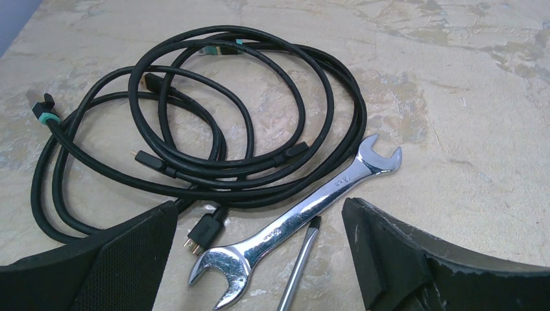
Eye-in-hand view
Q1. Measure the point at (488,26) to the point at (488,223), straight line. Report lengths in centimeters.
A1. 22.7 centimeters

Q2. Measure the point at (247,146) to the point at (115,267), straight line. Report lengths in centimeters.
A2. 14.4 centimeters

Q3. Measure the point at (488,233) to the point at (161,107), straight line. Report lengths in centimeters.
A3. 25.2 centimeters

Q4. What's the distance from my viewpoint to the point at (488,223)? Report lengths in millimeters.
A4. 189 millimeters

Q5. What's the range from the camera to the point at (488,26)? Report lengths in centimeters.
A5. 29.4 centimeters

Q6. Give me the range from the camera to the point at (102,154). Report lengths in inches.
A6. 8.4 inches

